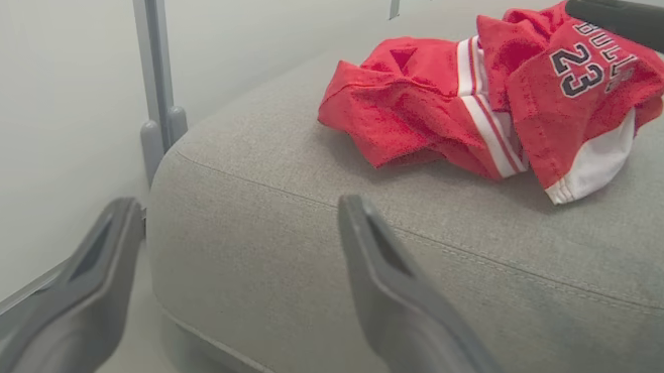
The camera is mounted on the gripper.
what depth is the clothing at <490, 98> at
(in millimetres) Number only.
417
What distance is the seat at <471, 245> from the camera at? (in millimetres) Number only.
408
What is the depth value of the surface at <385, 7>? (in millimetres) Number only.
1620
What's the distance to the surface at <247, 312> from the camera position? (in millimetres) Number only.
516
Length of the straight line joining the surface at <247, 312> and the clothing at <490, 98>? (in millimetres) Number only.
311
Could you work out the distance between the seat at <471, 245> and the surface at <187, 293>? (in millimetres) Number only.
325
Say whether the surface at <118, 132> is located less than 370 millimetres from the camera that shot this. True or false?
False.
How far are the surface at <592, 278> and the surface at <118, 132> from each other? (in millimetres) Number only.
687
